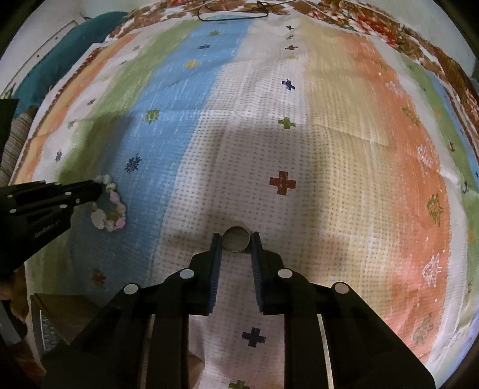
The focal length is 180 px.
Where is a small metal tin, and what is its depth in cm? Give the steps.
Pixel: (235, 237)
Edges: (236, 226), (236, 252)
Span in the image = 252 − 226 = 26 px
Actual span ≈ 1.8 cm
Depth = focal length × actual span ÷ span in the image = 180 × 1.8 ÷ 26 = 12.5 cm
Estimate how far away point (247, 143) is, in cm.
14.9
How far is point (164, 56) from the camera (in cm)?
22.9
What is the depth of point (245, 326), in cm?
10.2
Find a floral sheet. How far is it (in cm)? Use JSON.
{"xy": [318, 127], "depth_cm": 14.9}
